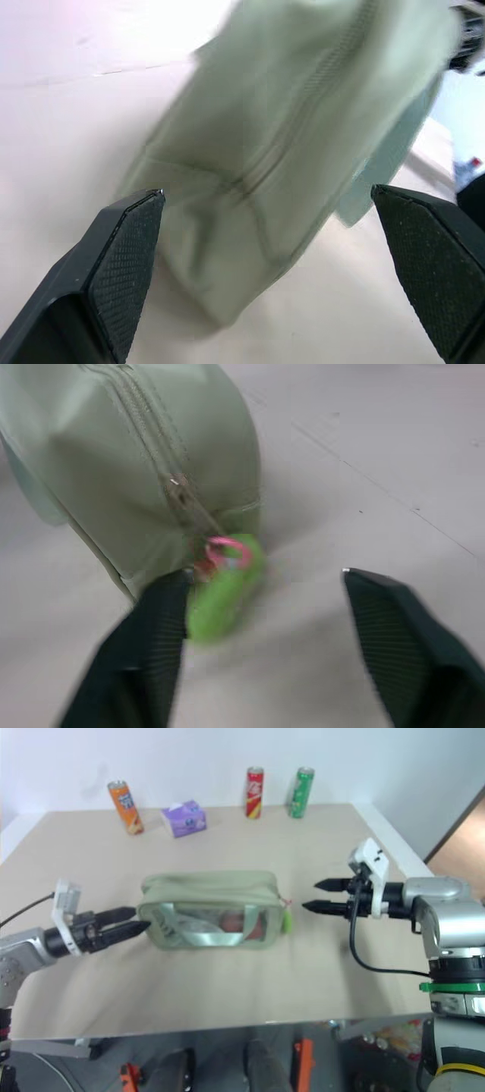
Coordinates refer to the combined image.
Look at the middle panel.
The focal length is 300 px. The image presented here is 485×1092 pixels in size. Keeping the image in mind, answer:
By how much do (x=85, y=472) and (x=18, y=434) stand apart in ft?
0.081

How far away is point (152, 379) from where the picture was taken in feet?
0.377

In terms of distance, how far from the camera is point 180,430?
11.7 cm

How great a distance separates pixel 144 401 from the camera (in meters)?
0.113

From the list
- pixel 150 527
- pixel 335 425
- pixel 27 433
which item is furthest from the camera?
pixel 335 425

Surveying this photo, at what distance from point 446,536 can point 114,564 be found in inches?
9.79

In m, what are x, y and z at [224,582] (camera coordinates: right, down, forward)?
(-0.007, 0.018, 0.153)

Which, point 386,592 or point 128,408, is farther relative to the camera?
point 128,408

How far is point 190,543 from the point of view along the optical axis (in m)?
0.144

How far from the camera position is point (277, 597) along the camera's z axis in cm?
19.7

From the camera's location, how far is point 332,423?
33.4cm

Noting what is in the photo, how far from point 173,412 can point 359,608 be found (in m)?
0.098

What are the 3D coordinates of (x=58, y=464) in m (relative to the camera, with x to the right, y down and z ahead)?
(-0.063, -0.028, 0.103)

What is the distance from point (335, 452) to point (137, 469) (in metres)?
0.248

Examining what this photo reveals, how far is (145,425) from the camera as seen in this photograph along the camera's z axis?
113 mm

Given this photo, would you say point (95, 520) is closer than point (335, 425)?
Yes

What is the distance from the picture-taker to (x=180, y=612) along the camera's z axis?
0.087 meters
